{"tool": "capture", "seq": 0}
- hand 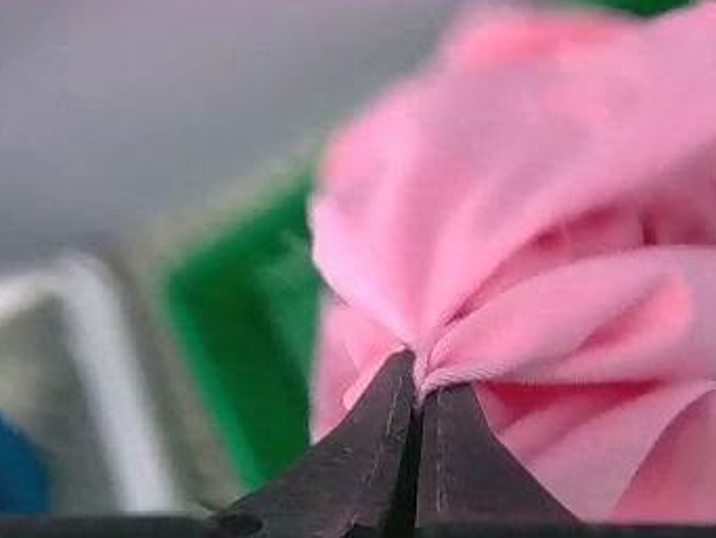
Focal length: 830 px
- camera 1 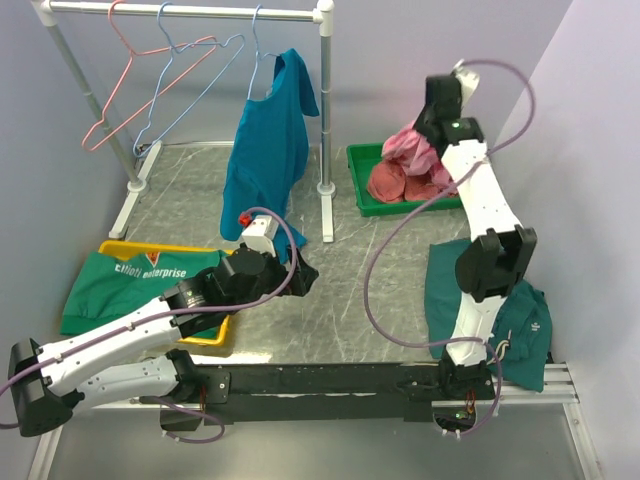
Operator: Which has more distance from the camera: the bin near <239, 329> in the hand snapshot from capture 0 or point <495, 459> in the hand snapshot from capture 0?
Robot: It would be the bin near <239, 329> in the hand snapshot from capture 0.
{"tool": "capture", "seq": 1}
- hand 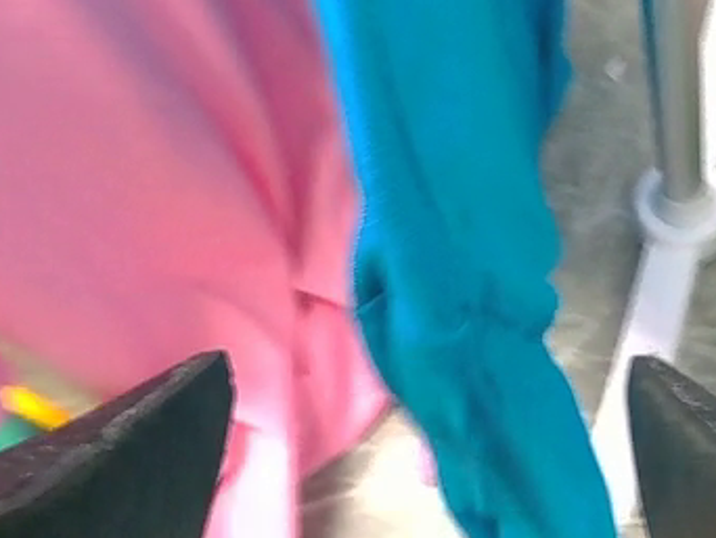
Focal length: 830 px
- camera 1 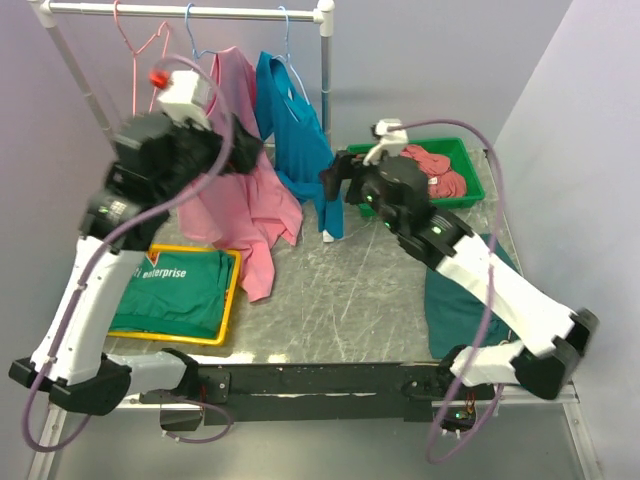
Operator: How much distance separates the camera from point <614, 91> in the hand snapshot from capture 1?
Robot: Estimated at 537 millimeters.
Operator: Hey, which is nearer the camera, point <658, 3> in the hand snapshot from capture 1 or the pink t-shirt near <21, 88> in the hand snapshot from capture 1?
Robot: The closer one is point <658, 3> in the hand snapshot from capture 1.
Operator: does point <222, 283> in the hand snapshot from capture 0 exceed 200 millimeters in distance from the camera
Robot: Yep
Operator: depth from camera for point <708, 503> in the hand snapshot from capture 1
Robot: I'd estimate 96 millimeters.
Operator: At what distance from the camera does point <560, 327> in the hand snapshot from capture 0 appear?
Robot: It's roughly 137 millimeters from the lens.
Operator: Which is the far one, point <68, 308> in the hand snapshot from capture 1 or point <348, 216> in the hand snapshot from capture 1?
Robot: The more distant is point <348, 216> in the hand snapshot from capture 1.
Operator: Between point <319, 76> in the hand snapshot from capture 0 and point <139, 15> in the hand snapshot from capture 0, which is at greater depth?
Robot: It's point <319, 76> in the hand snapshot from capture 0.
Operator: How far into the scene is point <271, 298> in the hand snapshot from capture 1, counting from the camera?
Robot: 513 millimeters or so.
